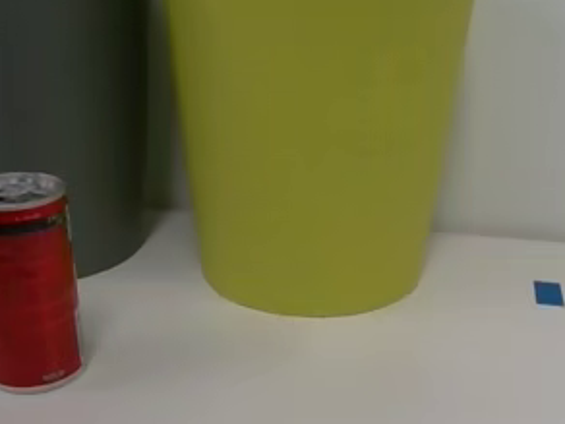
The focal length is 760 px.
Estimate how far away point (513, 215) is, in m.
0.627
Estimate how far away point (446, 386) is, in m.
0.422
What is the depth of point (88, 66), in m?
0.466
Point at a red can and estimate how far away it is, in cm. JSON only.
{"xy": [16, 244], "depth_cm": 36.2}
